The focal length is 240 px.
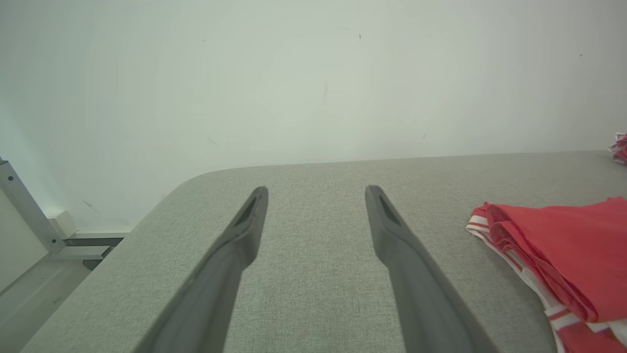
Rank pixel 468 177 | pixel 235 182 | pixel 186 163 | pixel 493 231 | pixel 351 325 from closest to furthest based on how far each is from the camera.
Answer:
pixel 351 325 → pixel 493 231 → pixel 468 177 → pixel 235 182 → pixel 186 163

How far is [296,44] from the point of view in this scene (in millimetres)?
556

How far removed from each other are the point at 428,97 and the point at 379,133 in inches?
5.80

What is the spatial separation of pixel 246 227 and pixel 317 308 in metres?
0.169

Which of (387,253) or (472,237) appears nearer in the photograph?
(387,253)

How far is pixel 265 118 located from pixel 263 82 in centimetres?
9.1

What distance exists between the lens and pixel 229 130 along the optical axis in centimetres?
64.8

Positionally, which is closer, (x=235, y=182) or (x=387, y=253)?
(x=387, y=253)

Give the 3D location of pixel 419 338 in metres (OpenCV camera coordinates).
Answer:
(0.027, 0.039, 0.061)

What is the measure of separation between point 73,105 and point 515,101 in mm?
1193

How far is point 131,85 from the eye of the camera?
60.2 cm

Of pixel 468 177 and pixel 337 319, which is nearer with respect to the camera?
pixel 337 319

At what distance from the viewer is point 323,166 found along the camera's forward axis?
48.7 cm

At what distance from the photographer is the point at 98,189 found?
0.740 metres

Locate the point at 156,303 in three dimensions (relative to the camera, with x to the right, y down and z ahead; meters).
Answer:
(-0.161, 0.119, 0.237)

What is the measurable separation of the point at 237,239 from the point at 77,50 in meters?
0.834

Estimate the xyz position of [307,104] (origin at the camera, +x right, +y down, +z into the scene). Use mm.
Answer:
(-17, -213, 617)

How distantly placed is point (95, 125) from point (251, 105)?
1.497ft

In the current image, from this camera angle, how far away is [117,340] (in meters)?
0.206

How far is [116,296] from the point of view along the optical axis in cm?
25.0

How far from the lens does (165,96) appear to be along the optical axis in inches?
24.11

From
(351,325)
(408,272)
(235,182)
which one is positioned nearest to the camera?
(408,272)

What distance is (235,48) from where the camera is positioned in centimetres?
56.2
